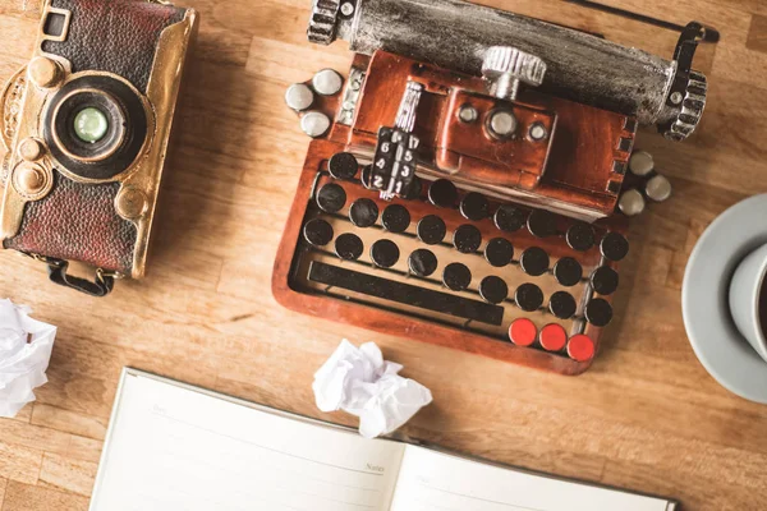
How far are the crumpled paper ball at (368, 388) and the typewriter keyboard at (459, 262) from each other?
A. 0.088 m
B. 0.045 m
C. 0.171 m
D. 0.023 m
A
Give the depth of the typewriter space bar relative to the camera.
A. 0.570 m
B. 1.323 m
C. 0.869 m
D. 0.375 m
A
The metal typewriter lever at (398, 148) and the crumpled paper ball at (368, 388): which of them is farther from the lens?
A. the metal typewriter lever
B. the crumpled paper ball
B
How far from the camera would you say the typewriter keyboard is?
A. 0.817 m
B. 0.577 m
B
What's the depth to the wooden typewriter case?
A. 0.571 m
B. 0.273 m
A
